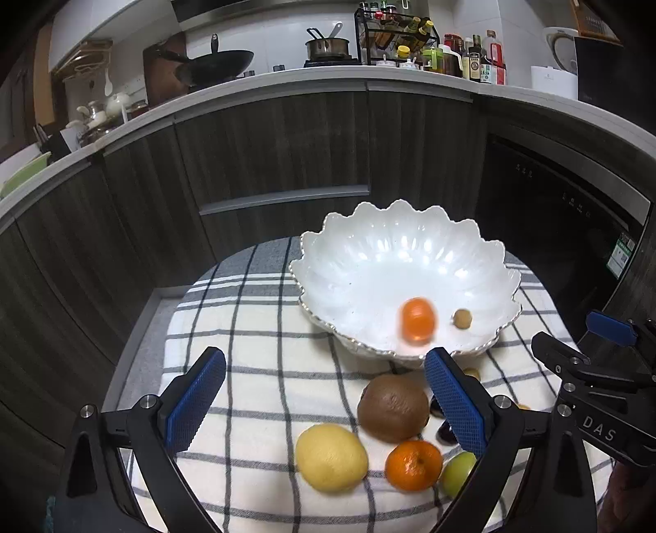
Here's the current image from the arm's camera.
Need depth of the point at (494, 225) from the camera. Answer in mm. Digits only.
685

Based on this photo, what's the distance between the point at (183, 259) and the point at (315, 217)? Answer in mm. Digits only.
568

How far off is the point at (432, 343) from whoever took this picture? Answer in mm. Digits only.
261

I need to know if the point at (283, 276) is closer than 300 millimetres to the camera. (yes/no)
No

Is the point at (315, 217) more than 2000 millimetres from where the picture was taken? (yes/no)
No

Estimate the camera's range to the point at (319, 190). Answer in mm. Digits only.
778

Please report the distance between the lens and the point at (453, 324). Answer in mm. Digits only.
273

